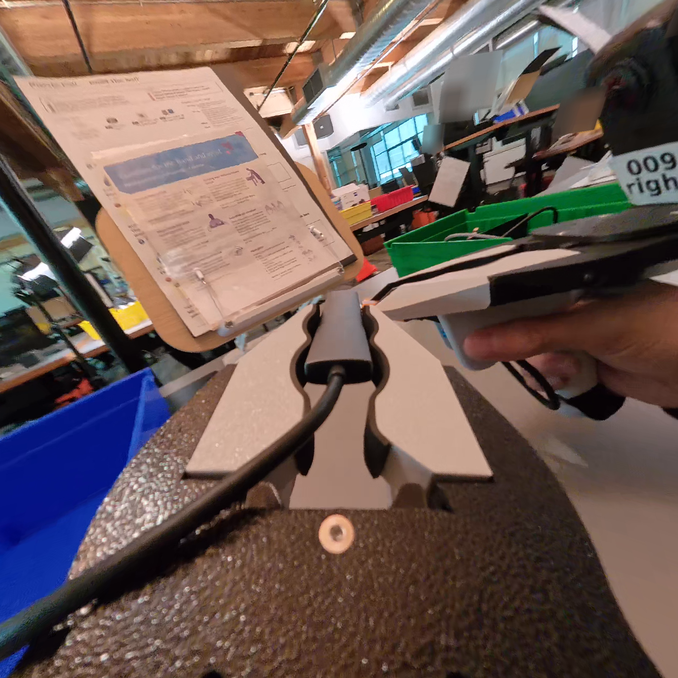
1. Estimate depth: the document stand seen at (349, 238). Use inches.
19.6
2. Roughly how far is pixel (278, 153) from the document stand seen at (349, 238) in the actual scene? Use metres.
0.190
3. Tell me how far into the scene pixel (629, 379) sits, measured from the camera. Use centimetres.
15.5
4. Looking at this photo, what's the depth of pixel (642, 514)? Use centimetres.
15.1
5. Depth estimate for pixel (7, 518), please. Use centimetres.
28.7
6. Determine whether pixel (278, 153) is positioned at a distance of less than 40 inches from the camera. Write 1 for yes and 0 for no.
1
